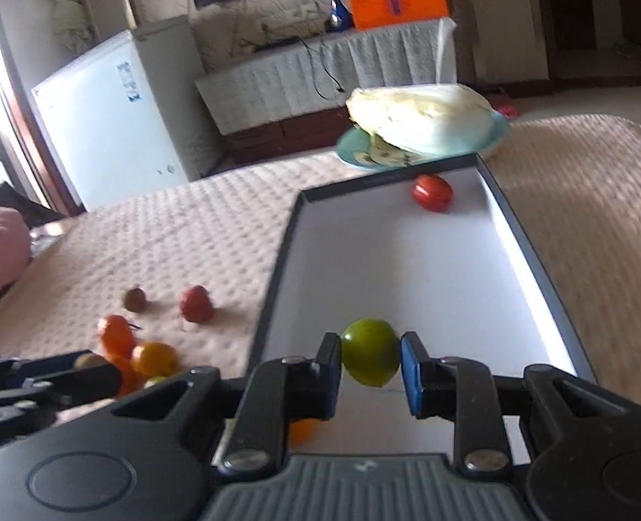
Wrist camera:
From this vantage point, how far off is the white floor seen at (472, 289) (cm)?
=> 27.3 centimetres
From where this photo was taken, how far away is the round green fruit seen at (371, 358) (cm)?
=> 13.7 centimetres
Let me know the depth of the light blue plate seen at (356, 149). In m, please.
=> 0.496 metres
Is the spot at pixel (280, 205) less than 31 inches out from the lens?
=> yes
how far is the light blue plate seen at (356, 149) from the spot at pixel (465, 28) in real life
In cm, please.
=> 170.6 centimetres
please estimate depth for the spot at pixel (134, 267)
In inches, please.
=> 18.7 inches
